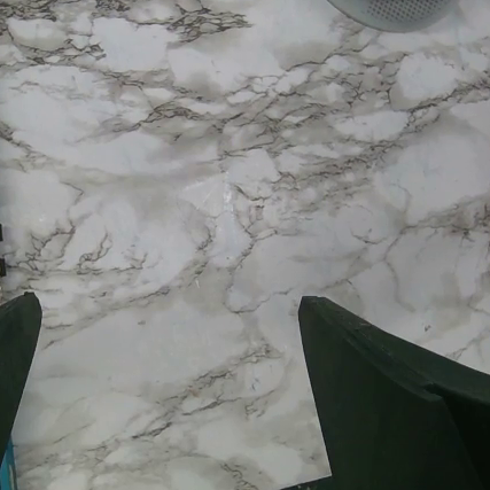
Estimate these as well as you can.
Should the hand be moved left or right to match up with the marble at (215, 152)? -> Right.
Please estimate how far the marble at (215, 152) lies ahead of the gripper tips along its pointing axis. [millimetres] -> 205 millimeters.
Side of the white perforated spool at (386, 0) with respect to the end effector: left or right? -> Right.
